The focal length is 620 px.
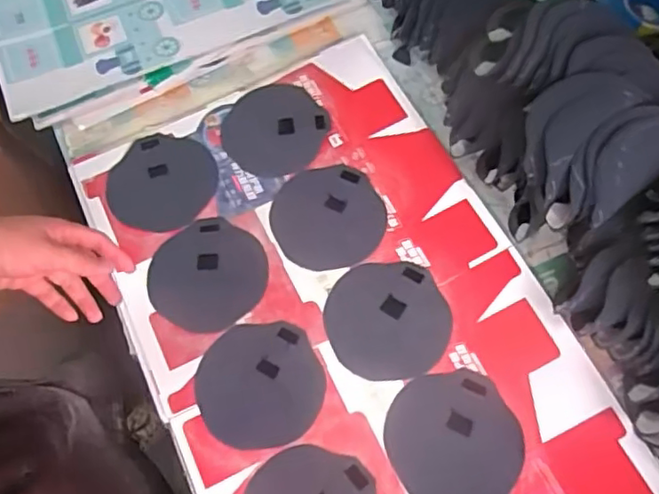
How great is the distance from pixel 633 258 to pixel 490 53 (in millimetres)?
298

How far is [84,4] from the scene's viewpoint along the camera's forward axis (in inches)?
40.01

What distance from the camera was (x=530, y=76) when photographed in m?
0.694

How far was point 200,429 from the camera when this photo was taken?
0.713 metres

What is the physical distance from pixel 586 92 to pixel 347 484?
48.9 centimetres

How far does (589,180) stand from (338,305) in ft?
1.029

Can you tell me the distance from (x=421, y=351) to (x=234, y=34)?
0.569 metres

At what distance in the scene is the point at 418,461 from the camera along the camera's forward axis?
2.260 ft

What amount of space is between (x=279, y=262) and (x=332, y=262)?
6.8 cm

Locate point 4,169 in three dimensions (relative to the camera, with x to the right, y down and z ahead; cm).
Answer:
(-60.3, -14.4, 115.0)

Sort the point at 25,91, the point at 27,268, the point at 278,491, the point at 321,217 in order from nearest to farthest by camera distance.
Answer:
1. the point at 27,268
2. the point at 278,491
3. the point at 321,217
4. the point at 25,91

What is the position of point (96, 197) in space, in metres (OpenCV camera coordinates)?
(-0.320, -0.068, 0.851)

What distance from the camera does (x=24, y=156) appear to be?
1181 millimetres

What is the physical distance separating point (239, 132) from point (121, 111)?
188mm

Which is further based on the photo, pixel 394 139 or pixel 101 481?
pixel 394 139

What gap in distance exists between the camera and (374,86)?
897 mm

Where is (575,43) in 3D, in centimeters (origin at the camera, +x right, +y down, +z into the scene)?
(27.0, -22.4, 68.2)

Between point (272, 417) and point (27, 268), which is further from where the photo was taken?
point (272, 417)

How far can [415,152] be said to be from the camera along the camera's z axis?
33.34 inches

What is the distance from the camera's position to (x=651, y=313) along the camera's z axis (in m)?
0.645

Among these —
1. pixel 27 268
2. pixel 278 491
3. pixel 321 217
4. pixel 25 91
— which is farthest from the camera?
pixel 25 91

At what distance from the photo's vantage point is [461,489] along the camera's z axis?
0.673m

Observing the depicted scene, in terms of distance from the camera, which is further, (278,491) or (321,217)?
(321,217)
